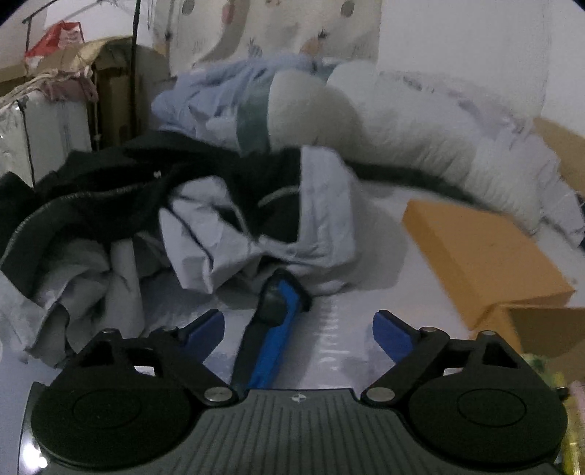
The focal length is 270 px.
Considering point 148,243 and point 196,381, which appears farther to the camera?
point 148,243

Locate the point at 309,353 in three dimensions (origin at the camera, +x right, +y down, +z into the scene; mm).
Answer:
(8, 103, 257)

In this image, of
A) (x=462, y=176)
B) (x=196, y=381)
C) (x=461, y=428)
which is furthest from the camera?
(x=462, y=176)

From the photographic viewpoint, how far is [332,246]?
29.0 cm

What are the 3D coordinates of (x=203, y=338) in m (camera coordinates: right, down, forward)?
(-0.046, 0.042, 0.119)

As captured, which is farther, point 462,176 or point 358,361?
point 462,176

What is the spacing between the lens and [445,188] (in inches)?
24.34

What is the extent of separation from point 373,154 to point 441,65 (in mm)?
965

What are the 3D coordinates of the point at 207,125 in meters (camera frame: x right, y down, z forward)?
(-0.193, -0.259, 0.505)

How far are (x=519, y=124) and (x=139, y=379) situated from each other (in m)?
1.393

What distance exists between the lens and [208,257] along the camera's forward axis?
26.0cm

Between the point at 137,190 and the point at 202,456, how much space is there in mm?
323

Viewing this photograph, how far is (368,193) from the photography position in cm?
56.6

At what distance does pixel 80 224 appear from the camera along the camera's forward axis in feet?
0.710

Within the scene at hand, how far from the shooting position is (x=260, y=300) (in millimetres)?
260

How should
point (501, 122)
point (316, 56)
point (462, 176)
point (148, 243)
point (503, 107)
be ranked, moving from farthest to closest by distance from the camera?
point (316, 56)
point (503, 107)
point (501, 122)
point (462, 176)
point (148, 243)

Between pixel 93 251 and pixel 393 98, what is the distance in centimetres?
61.6

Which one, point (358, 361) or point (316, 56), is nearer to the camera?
point (358, 361)

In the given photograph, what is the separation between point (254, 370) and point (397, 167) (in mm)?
544

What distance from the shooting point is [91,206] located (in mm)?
228

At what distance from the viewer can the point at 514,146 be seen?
70.0cm

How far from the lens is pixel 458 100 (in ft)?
2.593

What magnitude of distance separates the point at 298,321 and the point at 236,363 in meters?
0.095
